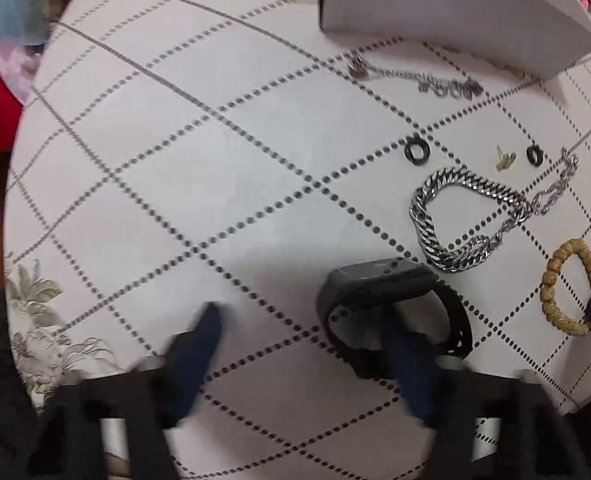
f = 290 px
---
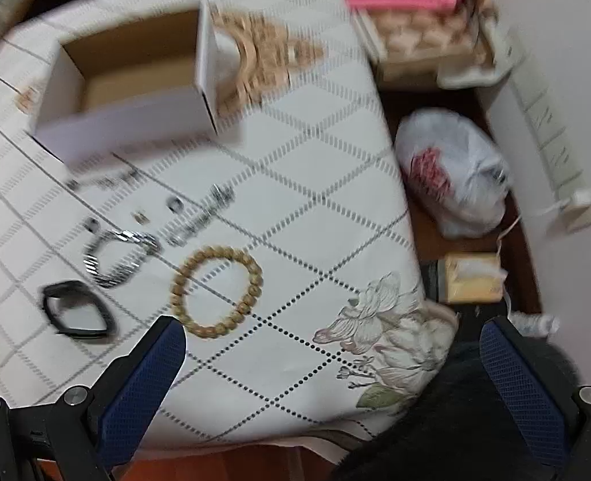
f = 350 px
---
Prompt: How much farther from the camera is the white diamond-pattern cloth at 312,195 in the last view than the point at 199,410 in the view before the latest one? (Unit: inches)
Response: 7.1 inches

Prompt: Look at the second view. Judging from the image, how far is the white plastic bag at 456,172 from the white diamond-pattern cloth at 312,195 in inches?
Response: 16.2 inches

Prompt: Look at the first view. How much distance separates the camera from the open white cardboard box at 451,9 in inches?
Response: 3.8 inches

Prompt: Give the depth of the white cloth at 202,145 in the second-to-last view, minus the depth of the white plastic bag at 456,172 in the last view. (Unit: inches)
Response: -18.3 inches

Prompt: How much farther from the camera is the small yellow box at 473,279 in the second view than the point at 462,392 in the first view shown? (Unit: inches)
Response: 22.5 inches

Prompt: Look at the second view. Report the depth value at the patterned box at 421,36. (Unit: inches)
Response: 24.6 inches

